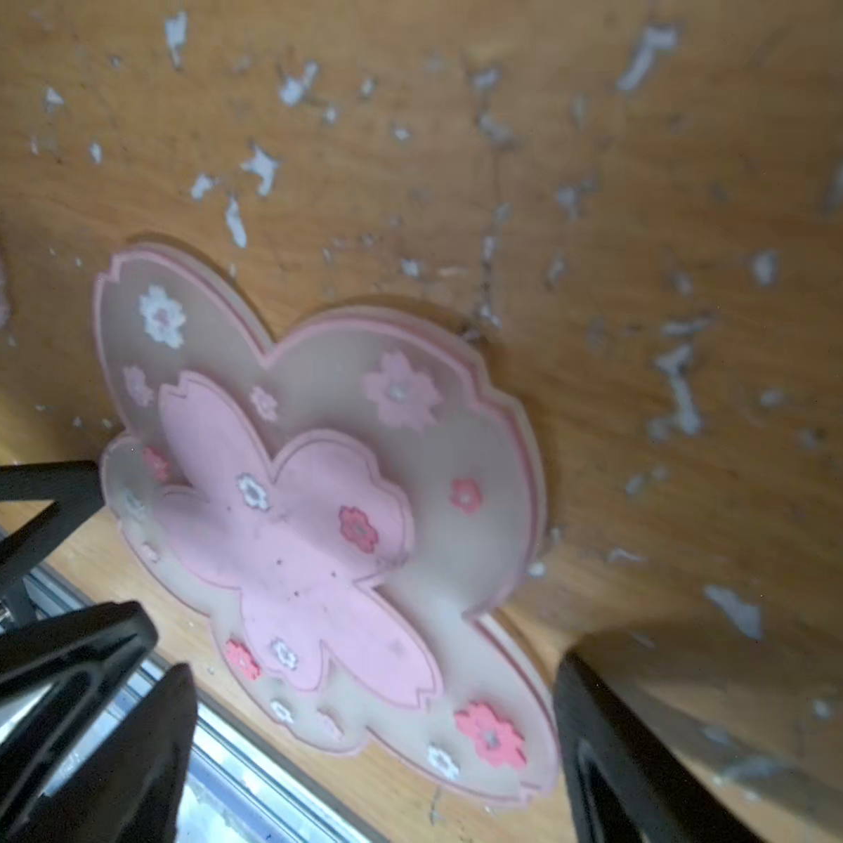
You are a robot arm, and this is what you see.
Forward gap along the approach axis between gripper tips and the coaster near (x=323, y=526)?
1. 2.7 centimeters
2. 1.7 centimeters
1
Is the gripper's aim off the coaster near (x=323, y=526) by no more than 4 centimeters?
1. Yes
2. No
1
